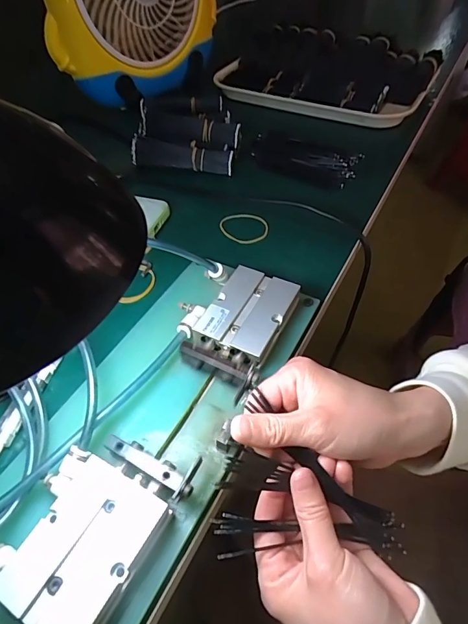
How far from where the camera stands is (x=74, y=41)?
0.493 metres

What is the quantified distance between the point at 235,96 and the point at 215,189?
0.724 ft

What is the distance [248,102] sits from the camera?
57.7 centimetres

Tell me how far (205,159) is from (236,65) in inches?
11.05

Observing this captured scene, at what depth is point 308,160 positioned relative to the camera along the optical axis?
0.449 meters

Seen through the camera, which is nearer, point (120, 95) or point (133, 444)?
point (133, 444)

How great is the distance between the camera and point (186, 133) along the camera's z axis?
470mm

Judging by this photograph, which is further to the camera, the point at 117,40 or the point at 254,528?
the point at 117,40

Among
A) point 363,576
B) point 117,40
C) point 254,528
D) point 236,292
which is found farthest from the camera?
point 117,40

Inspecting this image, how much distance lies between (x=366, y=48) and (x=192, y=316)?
525 millimetres

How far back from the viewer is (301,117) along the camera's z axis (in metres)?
0.555

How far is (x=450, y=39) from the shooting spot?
2.344 ft

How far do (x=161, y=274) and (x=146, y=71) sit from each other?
37.0 centimetres

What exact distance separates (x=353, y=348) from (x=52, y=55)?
87.6 centimetres

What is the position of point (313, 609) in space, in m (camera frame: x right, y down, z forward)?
(0.040, 0.150, 0.197)

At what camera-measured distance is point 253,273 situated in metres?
0.313

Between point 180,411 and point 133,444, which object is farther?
point 180,411

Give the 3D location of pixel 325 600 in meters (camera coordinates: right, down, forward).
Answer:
(0.045, 0.143, 0.194)

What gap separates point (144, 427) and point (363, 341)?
0.883m

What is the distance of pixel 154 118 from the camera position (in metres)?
0.468

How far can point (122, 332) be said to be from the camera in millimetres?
311

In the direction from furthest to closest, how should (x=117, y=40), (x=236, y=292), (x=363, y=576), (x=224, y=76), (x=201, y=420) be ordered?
(x=224, y=76), (x=117, y=40), (x=236, y=292), (x=201, y=420), (x=363, y=576)

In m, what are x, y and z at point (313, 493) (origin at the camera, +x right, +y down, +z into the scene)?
(0.046, 0.104, 0.224)
